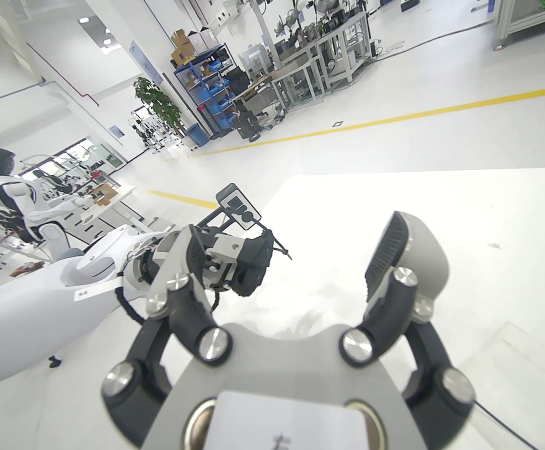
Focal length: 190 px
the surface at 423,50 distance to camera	9.9 feet
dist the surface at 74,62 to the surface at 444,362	25.2 feet
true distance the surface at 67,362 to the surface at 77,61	21.2 feet
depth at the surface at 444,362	0.2 feet
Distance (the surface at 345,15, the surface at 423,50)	4.6 feet
